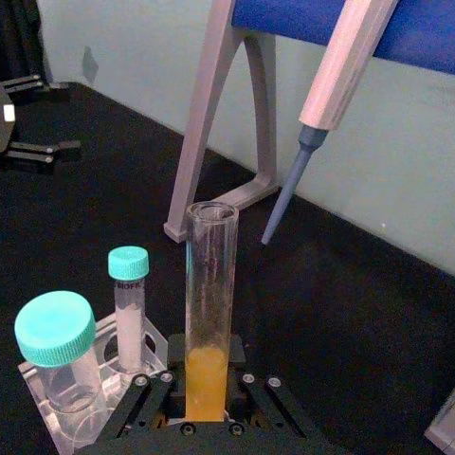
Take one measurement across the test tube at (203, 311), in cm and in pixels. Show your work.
Physical size ≈ 1.5 cm
Opposite edges: (186, 311), (230, 312)
Apparent size = √((230 - 186)² + (312 - 311)²) = 44 px
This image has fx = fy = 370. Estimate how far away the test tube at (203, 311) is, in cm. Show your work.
Distance from the camera = focal length × physical size / apparent size = 370 × 1.5 / 44 = 12.6 cm
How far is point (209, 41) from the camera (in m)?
0.305
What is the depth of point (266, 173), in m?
0.451
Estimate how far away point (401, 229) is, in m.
0.387
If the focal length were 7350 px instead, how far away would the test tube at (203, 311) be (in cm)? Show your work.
Distance from the camera = focal length × physical size / apparent size = 7350 × 1.5 / 44 = 250.6 cm
